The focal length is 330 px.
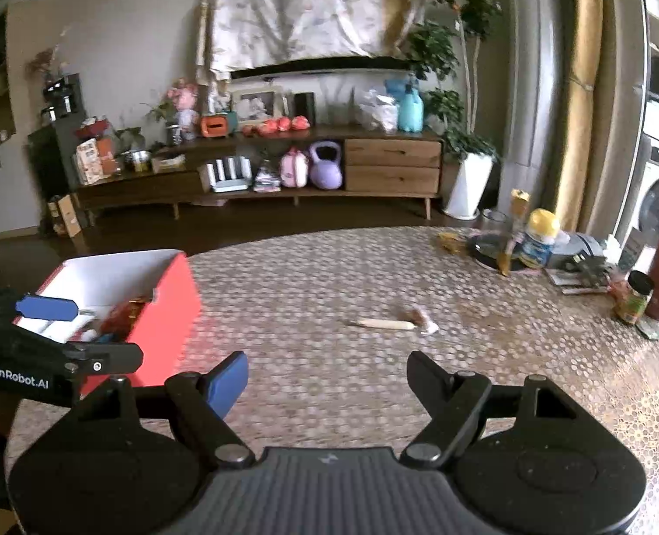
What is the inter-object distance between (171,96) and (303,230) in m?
1.29

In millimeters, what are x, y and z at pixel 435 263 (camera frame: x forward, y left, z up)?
(593, -198, 8)

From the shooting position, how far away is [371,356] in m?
0.42

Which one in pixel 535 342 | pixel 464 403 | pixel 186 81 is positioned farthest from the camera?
pixel 186 81

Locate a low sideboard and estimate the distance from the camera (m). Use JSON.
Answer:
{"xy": [376, 162], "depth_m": 1.646}

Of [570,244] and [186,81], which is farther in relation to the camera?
[186,81]

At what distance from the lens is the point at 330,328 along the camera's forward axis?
470 mm

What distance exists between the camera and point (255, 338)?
456 millimetres

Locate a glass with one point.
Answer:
[494,221]

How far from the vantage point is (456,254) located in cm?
61.5

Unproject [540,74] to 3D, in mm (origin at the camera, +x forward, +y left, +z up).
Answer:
(1163, -1047, 976)

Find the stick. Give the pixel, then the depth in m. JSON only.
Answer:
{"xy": [384, 324], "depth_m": 0.460}

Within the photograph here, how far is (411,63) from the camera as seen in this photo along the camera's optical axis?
145.6cm

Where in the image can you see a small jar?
[636, 298]

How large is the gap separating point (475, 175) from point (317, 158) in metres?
0.88

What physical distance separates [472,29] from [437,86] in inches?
16.40

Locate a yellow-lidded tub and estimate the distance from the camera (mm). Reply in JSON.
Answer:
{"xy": [539, 243], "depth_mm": 521}

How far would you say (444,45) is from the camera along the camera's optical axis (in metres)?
1.31

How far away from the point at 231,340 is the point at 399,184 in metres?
1.46

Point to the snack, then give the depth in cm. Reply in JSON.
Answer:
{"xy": [419, 317], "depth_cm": 46.1}

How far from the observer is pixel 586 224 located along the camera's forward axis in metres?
1.33

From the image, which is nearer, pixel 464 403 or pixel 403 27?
pixel 464 403

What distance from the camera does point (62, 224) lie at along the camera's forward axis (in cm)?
189.8
